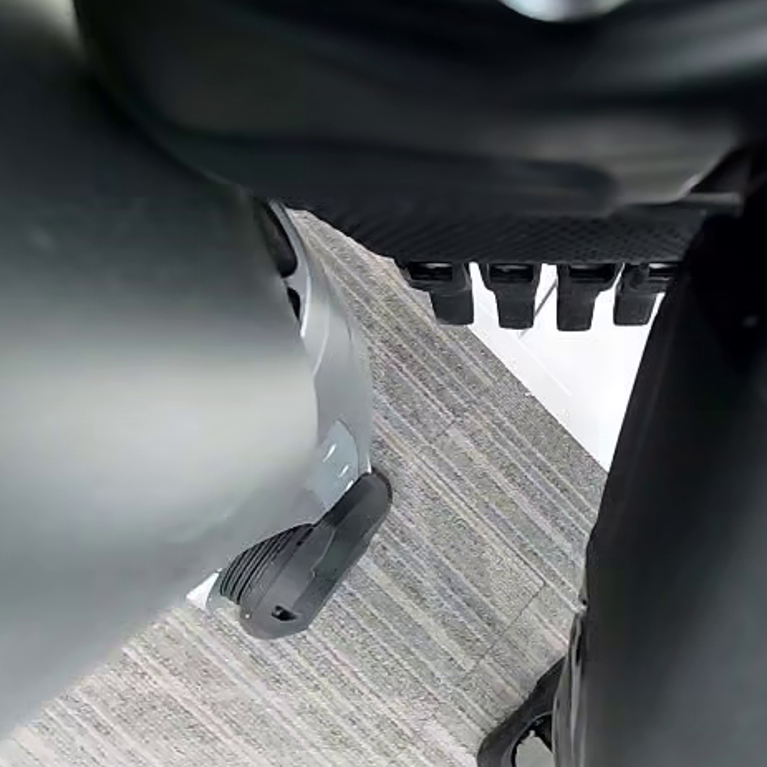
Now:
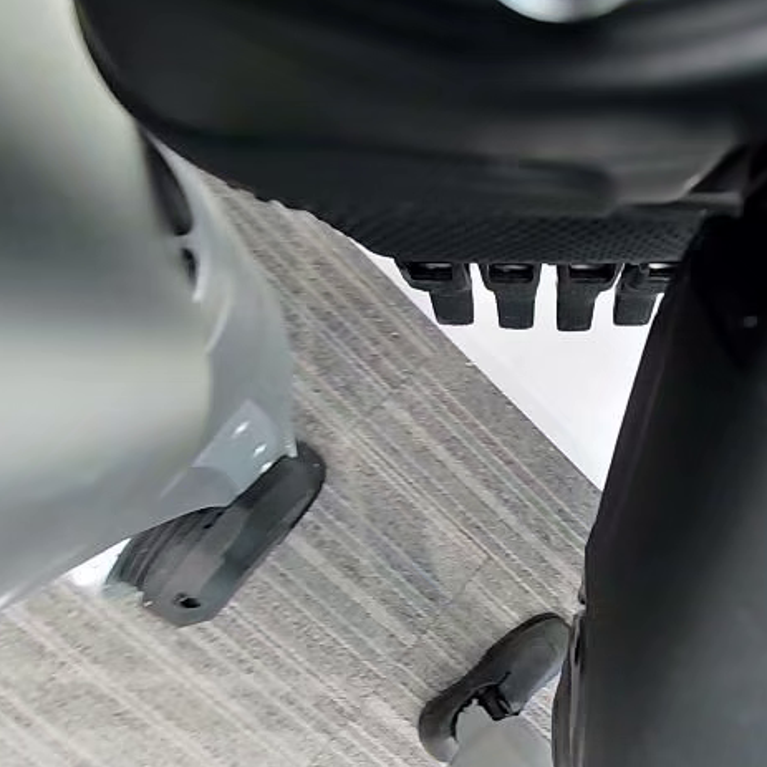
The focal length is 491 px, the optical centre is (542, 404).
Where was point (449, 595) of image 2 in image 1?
[507, 621]
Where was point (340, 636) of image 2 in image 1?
[402, 658]
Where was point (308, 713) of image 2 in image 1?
[370, 734]
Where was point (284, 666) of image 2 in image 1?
[348, 685]
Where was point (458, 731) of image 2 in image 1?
[517, 763]
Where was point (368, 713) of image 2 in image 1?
[427, 737]
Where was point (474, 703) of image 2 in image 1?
[531, 734]
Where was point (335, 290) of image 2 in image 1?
[405, 325]
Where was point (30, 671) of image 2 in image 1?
[113, 680]
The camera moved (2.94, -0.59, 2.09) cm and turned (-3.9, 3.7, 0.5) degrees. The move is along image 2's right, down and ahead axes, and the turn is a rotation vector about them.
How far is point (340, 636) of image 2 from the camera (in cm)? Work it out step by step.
Same point in image 1: (402, 658)
Lens distortion: small
With the camera's turn undone = (402, 658) rotated by (3.9, -3.7, -0.5) degrees = (374, 623)
Shift in x = 374 - 340 = 34 px
Pixels from centre = 374 - 542 = -168 px
Depth = (focal length * move right - pixels from centre * move ahead) / shift = (491 * 2.94 - (-168) * 2.09) / 34 = (1443.54 - (-351.12)) / 34 = 1794.66 / 34 = 52.8 cm
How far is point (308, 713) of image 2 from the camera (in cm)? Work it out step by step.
Same point in image 1: (370, 734)
Lens distortion: small
With the camera's turn undone = (370, 734) rotated by (3.9, -3.7, -0.5) degrees = (344, 696)
Shift in x = 344 - 308 = 36 px
Pixels from centre = 344 - 542 = -198 px
Depth = (focal length * move right - pixels from centre * move ahead) / shift = (491 * 2.94 - (-198) * 2.09) / 36 = (1443.54 - (-413.82)) / 36 = 1857.36 / 36 = 51.6 cm
